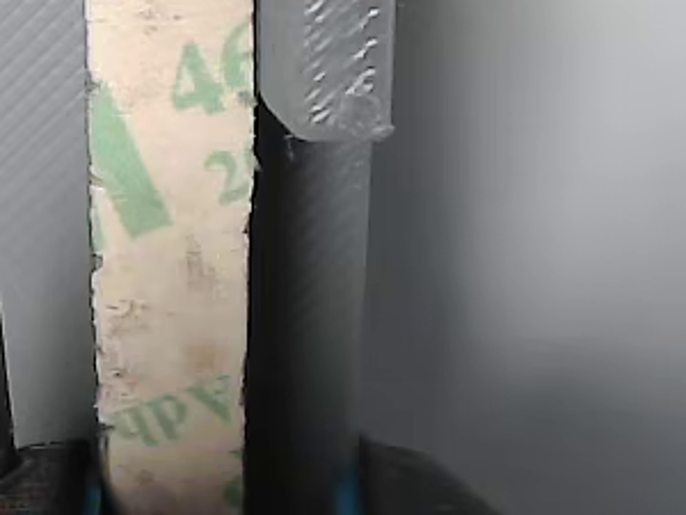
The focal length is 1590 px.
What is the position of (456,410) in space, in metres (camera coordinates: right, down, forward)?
(0.014, 0.019, 0.197)

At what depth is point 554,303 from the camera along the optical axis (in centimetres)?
19.0

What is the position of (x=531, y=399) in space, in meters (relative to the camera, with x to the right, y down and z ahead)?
(0.024, 0.018, 0.196)

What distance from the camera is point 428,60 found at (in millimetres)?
175

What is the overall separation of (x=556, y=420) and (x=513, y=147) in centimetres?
3.8

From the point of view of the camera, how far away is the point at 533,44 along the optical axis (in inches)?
6.87

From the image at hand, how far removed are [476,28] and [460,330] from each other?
39 millimetres

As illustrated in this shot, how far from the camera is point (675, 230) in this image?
18.5 cm

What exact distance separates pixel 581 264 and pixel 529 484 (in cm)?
3.2

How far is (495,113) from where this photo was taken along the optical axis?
0.18 metres

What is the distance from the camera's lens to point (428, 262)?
0.614 feet

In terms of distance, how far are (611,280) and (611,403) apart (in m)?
0.02

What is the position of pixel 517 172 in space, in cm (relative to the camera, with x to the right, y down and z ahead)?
(2.0, -1.0, 18.2)

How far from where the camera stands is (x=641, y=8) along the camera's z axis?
172 millimetres

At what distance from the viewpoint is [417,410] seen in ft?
0.65

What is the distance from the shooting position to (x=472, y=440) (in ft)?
0.65
